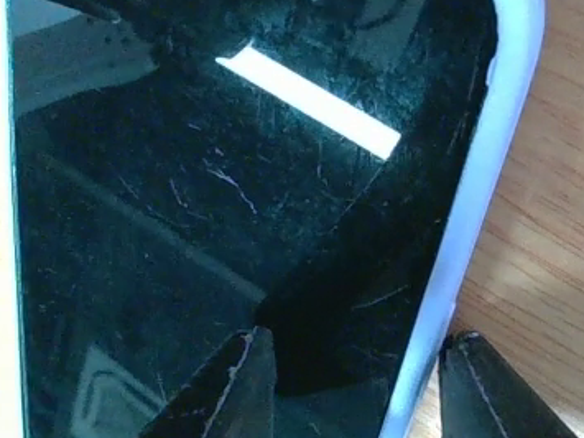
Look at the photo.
- the phone near [275, 45] relative offset (hand frame): 1.1 centimeters to the left / 4.6 centimeters up / 1.0 centimeters forward
